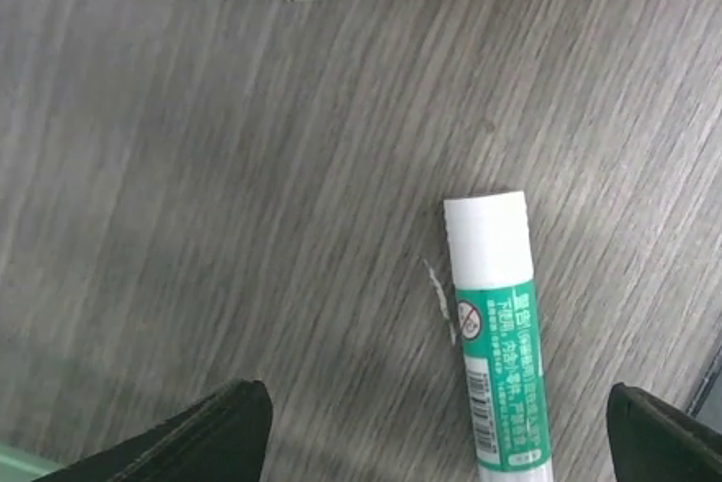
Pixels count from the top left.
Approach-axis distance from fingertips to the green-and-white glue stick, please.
11 mm
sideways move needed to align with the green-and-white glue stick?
right by 15 mm
